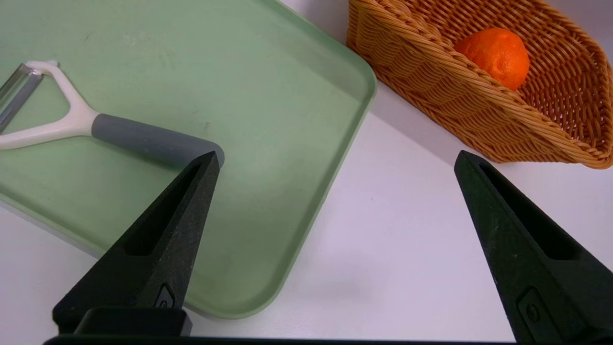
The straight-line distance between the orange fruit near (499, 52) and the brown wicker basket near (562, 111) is 0.12 meters.
